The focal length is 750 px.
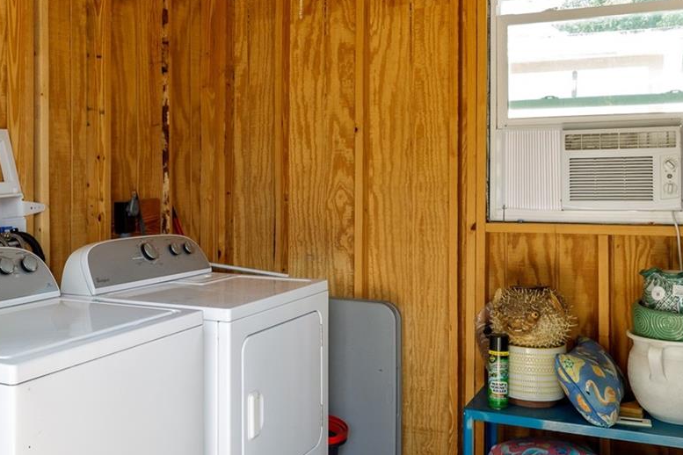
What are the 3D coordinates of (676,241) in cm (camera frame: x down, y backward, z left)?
(5, -294, -125)

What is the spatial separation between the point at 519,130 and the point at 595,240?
0.53 meters

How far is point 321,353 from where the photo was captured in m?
2.82

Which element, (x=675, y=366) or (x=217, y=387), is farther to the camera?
(x=675, y=366)

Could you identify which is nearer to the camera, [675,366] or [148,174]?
[675,366]

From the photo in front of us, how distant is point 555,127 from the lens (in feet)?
9.88

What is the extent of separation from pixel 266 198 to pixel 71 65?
3.90ft

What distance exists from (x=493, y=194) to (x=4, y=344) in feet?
6.85

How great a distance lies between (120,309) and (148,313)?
4.6 inches

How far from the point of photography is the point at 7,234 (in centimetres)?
232

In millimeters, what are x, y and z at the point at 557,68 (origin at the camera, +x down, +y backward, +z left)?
(-645, -3031, -861)

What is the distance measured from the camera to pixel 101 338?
1696mm

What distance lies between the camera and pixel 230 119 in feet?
11.8

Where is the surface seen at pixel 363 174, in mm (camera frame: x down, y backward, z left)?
(-244, -3375, -93)

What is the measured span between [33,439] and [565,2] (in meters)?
2.54

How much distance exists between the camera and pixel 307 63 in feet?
11.3

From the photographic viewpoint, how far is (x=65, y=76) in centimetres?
266

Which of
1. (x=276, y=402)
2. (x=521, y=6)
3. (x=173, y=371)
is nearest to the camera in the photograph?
(x=173, y=371)

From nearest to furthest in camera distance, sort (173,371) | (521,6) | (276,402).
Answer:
1. (173,371)
2. (276,402)
3. (521,6)

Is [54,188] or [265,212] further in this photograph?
[265,212]

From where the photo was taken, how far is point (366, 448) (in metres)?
3.31

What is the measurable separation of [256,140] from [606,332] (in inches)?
68.5

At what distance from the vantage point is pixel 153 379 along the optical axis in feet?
6.13
